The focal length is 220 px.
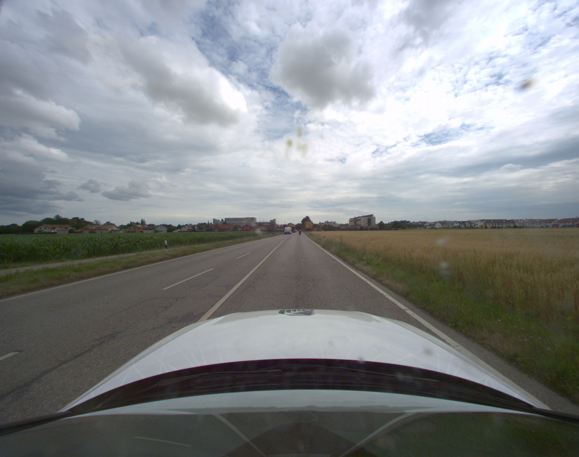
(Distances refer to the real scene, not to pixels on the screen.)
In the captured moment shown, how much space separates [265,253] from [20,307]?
991 centimetres

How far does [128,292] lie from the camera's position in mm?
5625

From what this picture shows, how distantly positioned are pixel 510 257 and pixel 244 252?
13.0 meters

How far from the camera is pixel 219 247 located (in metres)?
19.8

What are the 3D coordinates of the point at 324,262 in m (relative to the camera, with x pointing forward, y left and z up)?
(10.24, -1.46, -1.64)

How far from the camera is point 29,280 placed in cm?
661

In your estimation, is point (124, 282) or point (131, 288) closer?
point (131, 288)

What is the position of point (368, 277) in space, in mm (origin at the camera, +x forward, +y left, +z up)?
(6876, -2379, -1573)

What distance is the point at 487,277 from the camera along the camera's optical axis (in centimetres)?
447

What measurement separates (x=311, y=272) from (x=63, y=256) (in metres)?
16.4

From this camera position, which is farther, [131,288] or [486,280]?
[131,288]

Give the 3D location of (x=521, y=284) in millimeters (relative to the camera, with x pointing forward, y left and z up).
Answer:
(4125, -4331, -1081)

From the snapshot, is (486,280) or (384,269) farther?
(384,269)

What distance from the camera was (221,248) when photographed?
19374 millimetres

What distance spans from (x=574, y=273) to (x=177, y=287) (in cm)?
832

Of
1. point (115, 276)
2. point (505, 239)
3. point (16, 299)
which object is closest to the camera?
point (16, 299)

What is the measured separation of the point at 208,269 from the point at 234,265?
1125 mm

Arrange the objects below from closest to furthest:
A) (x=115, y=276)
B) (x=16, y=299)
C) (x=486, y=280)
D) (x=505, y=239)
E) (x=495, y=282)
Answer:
(x=495, y=282)
(x=486, y=280)
(x=16, y=299)
(x=115, y=276)
(x=505, y=239)

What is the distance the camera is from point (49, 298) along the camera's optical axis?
213 inches

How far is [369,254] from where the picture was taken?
430 inches

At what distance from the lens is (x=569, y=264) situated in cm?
397

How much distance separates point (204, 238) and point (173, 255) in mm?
19315

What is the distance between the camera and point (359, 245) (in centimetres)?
1280
